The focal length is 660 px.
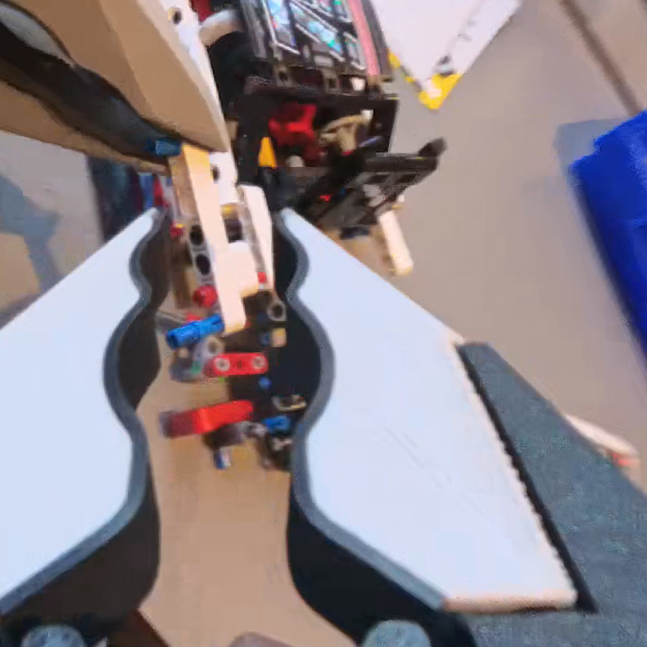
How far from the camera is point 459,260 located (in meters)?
0.391

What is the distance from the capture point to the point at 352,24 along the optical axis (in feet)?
0.848

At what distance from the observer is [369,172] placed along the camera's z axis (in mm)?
219

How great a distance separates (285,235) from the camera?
12.5 centimetres

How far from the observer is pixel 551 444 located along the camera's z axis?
0.087 meters

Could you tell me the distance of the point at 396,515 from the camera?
75mm

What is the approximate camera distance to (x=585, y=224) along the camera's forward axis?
502mm

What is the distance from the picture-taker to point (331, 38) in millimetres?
247

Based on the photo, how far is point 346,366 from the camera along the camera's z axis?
9.5 centimetres
